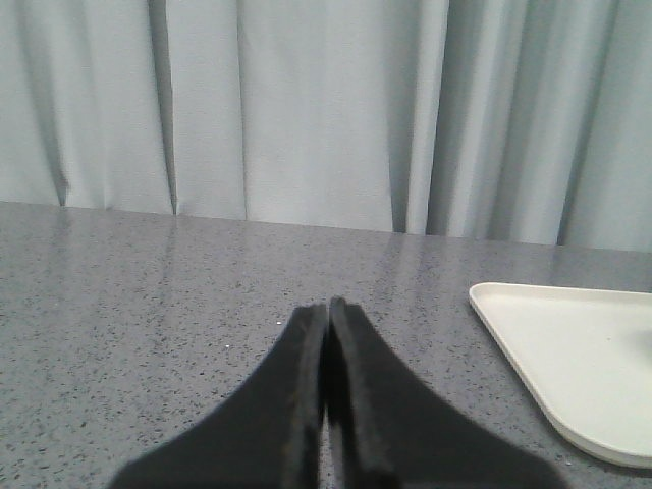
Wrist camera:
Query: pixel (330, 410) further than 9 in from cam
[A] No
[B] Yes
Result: [A]
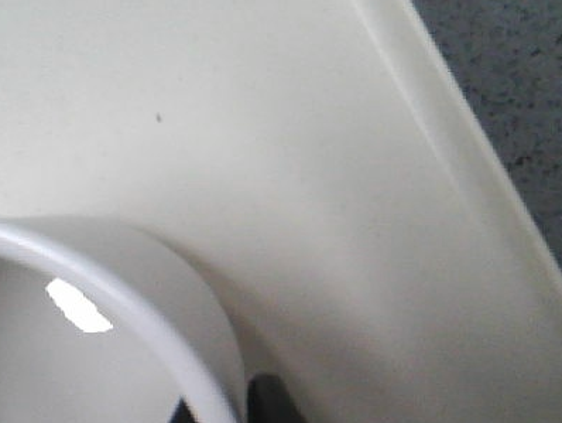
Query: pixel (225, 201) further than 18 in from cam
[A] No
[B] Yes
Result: [A]
